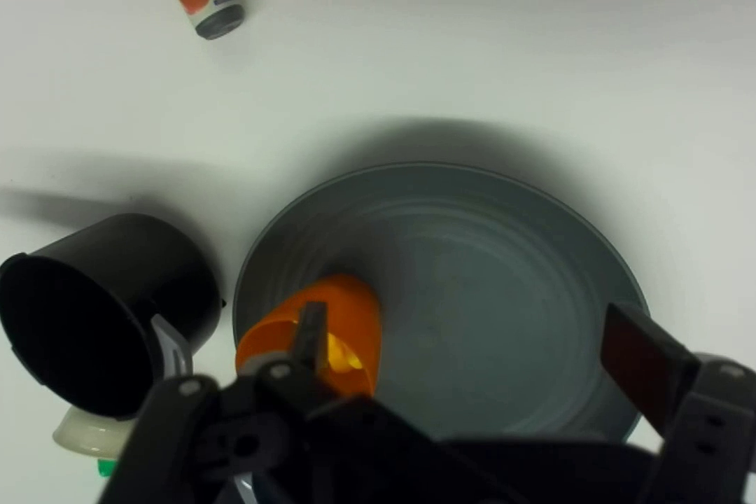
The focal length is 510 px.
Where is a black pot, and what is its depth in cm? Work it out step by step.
Pixel: (84, 347)
Edges: (16, 354), (147, 215)
Size in pixels = √((147 − 16)² + (354 − 215)²) = 191 px
Actual size ≈ 11.4 cm
Distance from the camera = focal length × actual size / size in pixels = 510 × 11.4 / 191 = 30.4 cm
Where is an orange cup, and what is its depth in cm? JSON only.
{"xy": [339, 291], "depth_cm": 29.8}
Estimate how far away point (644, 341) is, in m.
0.136
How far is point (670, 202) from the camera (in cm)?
27.2
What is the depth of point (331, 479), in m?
0.098
